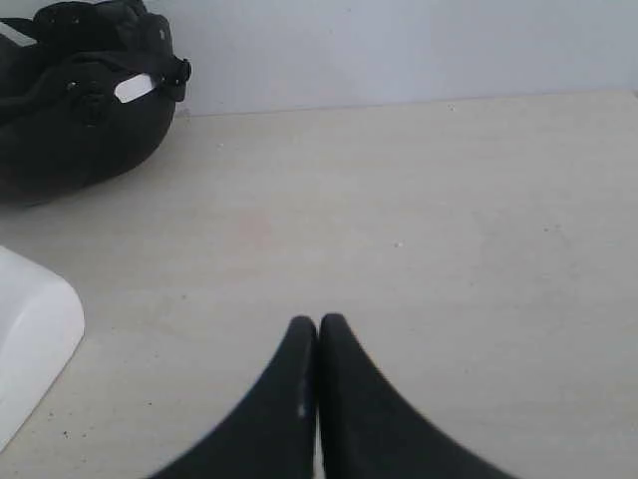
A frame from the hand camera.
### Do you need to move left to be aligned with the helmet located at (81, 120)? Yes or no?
Yes.

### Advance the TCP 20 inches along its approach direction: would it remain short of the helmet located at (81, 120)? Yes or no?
No.

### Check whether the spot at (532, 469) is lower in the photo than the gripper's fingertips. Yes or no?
Yes.

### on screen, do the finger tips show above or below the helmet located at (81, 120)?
Below.

